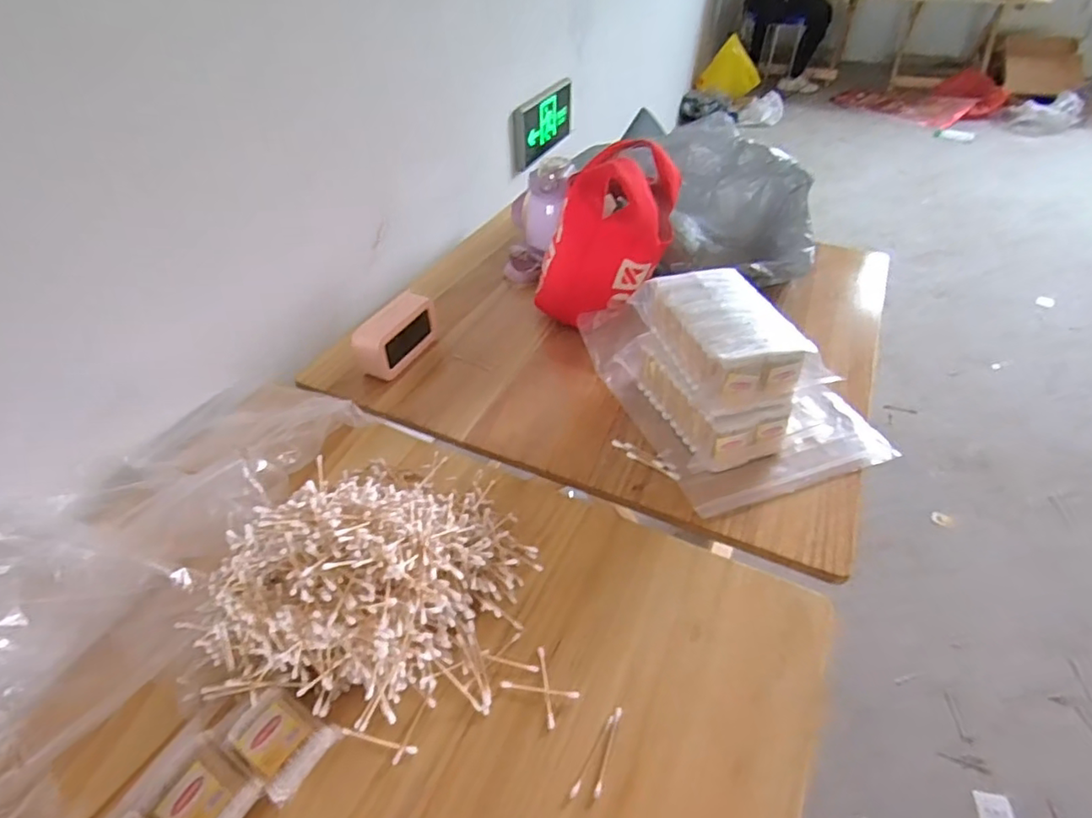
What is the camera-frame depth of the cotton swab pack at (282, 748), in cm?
49.1
